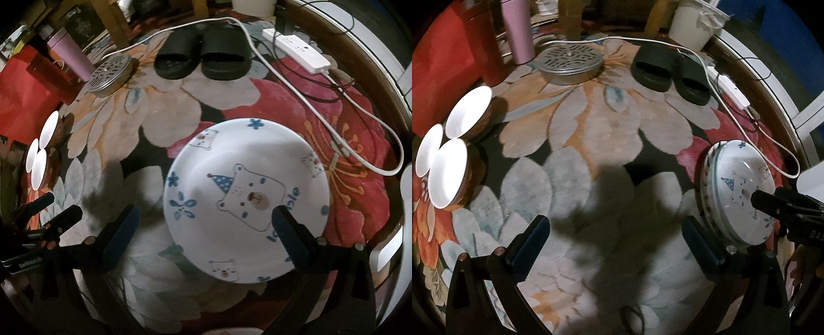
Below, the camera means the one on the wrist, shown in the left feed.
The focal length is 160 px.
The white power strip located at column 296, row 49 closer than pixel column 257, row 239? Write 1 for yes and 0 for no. 0
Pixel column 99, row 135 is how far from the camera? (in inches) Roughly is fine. Roughly 11 in.
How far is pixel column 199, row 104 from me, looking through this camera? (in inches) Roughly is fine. It's about 10 in away.
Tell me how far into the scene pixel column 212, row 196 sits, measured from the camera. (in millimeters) Estimated at 186 mm.
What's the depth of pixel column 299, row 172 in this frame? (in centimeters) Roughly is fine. Close to 17 cm.
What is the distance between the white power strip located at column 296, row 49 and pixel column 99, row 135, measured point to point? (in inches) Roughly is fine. Best guess: 19 in.
